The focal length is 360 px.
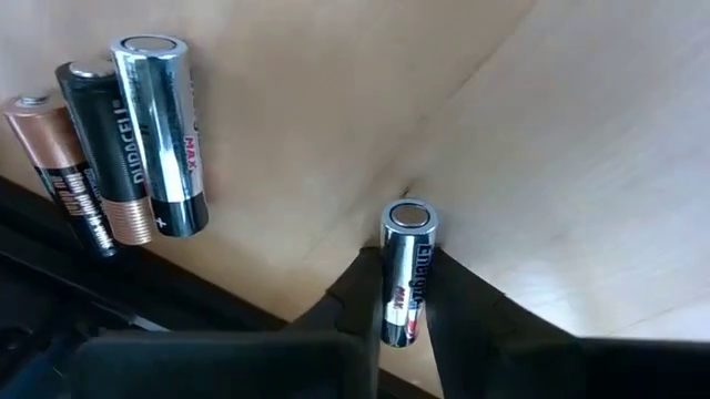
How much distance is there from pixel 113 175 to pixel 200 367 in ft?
0.229

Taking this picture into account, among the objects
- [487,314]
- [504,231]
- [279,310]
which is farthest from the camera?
[279,310]

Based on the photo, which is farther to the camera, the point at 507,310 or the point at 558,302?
the point at 558,302

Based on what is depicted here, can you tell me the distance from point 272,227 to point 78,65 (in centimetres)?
5.6

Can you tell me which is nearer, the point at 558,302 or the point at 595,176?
the point at 595,176

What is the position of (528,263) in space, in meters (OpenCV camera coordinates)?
(0.044, 0.015, 0.091)

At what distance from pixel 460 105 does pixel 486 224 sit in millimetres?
31

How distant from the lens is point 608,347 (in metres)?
0.035

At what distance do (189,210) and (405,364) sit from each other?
92mm

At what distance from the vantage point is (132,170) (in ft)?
0.283

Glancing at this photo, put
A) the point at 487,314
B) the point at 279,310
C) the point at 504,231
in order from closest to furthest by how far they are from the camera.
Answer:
the point at 487,314 → the point at 504,231 → the point at 279,310

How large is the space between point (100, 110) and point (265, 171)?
0.121 feet

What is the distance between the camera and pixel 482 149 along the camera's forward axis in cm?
7.5

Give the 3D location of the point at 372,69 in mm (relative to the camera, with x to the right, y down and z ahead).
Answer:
(3, -26, 69)

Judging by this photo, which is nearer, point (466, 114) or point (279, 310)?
point (466, 114)

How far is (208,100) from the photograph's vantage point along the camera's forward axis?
3.12 inches

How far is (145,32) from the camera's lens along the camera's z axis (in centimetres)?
7.2

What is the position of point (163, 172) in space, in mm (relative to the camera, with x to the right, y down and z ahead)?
(-45, -7, 83)

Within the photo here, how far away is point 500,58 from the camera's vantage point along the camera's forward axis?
6.4 cm

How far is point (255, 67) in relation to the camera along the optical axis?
0.072 meters

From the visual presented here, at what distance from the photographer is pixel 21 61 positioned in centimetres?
8.2

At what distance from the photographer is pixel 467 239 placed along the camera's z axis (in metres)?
0.090

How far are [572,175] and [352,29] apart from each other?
0.054 meters
